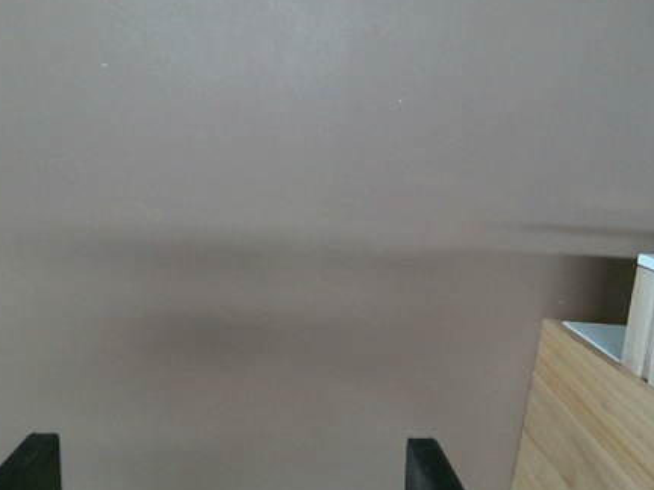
Relative to the camera, pixel (103,360) sits at a depth of 580 mm.
The box seen at (601,463) and pixel (229,142) sit about 423 mm from each other.
Pixel (635,443) and pixel (415,247) are 240 mm apart.
